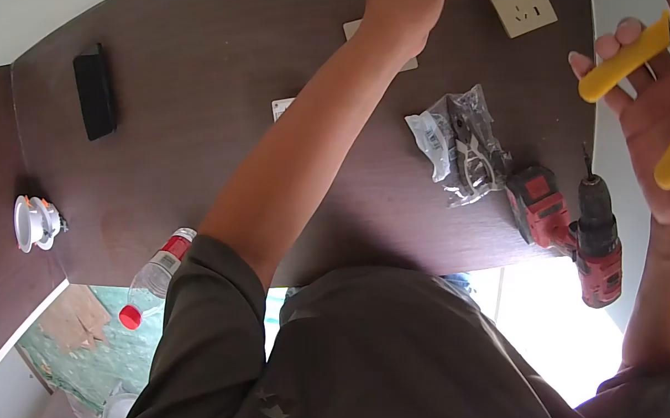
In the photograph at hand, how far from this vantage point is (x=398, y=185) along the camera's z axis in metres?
0.51

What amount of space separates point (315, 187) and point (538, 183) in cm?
34.5

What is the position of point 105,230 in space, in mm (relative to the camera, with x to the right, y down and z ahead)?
(-493, 49, 602)

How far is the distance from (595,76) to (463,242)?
0.41 meters

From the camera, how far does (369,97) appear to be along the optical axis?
0.857 feet

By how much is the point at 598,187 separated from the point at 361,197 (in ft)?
1.15

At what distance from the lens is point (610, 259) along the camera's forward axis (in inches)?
10.41

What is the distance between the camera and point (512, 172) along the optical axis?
47.9 centimetres

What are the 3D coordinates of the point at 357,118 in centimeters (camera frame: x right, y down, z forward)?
(1.7, -7.4, 26.9)

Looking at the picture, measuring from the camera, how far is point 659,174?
0.13m

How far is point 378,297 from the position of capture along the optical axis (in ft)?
1.31

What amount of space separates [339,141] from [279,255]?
0.370 feet

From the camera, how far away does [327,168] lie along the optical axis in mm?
288

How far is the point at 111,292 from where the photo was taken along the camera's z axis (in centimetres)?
169.2

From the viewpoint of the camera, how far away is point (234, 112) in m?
0.46

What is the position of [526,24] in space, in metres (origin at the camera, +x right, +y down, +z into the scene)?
(0.251, -0.250, 0.352)
